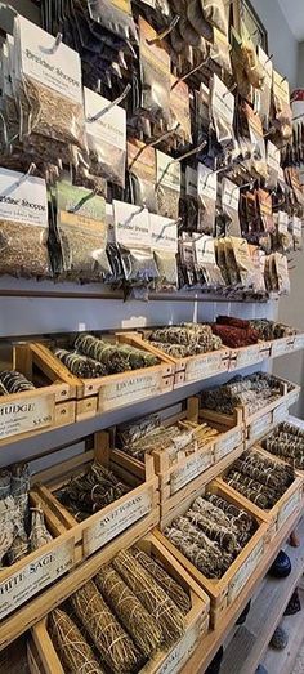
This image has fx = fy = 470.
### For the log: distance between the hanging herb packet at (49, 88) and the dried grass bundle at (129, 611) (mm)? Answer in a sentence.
As the crow flies, the hanging herb packet at (49, 88) to the dried grass bundle at (129, 611) is 792 millimeters.

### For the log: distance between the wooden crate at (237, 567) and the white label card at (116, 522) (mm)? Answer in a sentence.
As the crow flies, the wooden crate at (237, 567) to the white label card at (116, 522) is 295 millimeters.

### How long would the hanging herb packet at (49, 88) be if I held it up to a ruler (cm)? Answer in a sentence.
The longest side of the hanging herb packet at (49, 88) is approximately 19.7 centimeters.

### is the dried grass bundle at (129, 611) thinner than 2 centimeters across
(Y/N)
N

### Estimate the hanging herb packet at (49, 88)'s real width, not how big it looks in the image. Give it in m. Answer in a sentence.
A grasp on the hanging herb packet at (49, 88) requires a jaw opening of about 0.084 meters.

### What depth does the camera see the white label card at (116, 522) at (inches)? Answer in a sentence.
From the viewpoint of this photo, the white label card at (116, 522) is 31.5 inches away.

